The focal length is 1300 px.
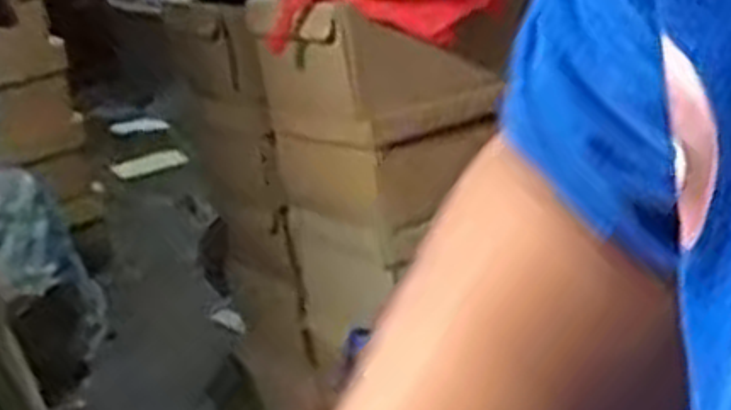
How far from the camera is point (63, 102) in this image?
1.969 m

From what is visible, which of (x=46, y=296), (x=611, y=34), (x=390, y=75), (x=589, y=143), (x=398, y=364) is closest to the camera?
(x=611, y=34)

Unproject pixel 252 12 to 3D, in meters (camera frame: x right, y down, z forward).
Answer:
(-0.102, -0.174, 1.178)

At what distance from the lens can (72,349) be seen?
1.690m

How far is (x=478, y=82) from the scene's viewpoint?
1.205 m

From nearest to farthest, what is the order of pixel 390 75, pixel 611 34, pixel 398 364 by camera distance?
pixel 611 34, pixel 398 364, pixel 390 75

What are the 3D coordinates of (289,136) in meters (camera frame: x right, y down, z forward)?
(-0.067, -0.061, 1.159)

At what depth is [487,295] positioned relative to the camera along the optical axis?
0.359 meters

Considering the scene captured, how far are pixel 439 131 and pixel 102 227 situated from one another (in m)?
0.961

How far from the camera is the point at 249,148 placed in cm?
125.0

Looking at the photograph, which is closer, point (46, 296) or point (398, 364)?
point (398, 364)

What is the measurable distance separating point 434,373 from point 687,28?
13.5cm

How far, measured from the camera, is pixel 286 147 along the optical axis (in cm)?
118.0

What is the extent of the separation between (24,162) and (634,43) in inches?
62.22

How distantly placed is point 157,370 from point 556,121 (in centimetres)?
145.4

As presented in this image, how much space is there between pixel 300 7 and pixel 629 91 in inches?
32.94

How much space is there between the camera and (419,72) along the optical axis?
115.2 centimetres

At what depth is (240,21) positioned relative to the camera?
3.885 ft

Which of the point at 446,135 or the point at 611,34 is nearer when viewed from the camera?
the point at 611,34

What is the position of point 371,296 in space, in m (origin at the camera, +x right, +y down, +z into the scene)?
(0.007, 0.094, 1.344)

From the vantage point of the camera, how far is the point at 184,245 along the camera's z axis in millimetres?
2014

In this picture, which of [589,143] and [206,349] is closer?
[589,143]

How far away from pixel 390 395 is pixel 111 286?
1.505m
